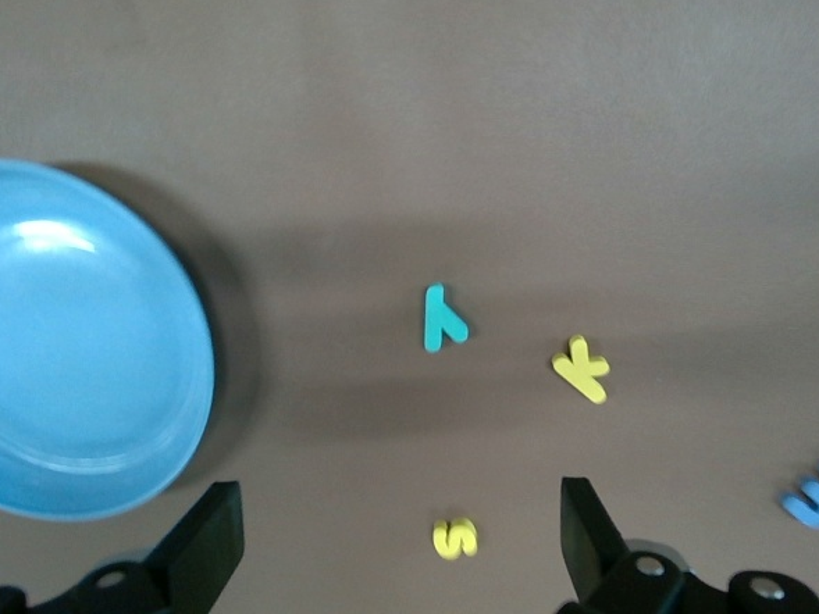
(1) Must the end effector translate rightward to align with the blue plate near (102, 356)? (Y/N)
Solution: N
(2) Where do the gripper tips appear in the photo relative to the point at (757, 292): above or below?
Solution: In the photo, the gripper tips are below the point at (757, 292).
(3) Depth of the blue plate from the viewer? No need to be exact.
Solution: Close to 12 inches.
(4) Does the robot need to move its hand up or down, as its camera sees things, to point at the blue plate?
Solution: It has to go up to point at the blue plate.
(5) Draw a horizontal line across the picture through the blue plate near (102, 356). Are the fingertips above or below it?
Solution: The fingertips appear below the blue plate near (102, 356) in the picture.
